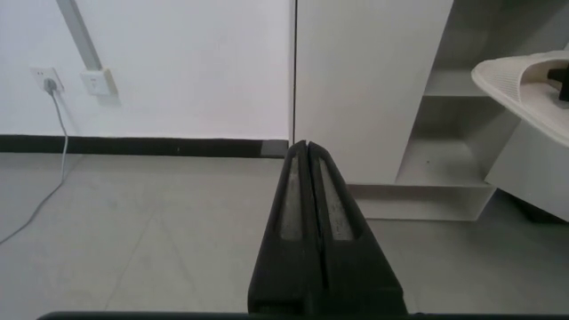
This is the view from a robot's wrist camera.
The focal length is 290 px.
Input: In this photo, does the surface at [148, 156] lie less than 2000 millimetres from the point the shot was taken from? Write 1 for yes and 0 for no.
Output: 1
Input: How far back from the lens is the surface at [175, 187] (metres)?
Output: around 0.949 metres
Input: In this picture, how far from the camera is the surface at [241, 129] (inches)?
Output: around 39.6 inches
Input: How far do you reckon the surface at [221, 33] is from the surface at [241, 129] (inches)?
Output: around 12.3 inches
